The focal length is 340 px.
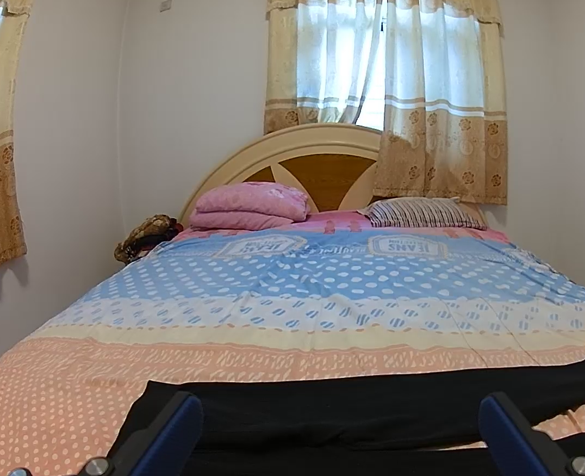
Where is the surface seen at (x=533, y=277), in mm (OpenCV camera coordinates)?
(720, 88, 810)

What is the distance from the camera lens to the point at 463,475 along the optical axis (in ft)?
0.753

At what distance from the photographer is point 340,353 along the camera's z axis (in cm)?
51.9

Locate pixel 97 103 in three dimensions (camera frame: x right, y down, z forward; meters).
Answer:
(-1.281, -0.929, 1.791)

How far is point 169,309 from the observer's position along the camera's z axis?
2.405 ft

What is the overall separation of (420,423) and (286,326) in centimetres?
35.4

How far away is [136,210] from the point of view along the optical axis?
2159 millimetres

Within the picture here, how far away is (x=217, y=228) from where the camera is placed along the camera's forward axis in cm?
165.8

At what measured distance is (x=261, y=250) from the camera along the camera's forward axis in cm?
119.1

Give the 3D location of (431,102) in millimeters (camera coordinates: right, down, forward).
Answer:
(761, -820, 1710)

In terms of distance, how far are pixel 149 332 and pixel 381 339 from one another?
0.463 metres

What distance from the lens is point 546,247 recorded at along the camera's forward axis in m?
1.785

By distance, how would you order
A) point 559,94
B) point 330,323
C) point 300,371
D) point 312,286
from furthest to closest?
point 559,94, point 312,286, point 330,323, point 300,371

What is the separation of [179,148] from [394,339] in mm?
1927

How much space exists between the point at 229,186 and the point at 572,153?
2.056 m

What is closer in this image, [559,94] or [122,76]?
[559,94]

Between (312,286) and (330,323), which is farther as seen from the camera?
(312,286)

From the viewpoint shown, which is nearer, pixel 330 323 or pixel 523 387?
pixel 523 387

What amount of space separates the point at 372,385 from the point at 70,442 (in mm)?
437

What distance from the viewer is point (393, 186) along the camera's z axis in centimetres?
183.4

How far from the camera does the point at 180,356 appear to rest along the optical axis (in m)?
0.536

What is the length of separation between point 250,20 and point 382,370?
216.7 centimetres

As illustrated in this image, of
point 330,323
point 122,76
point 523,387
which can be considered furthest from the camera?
point 122,76
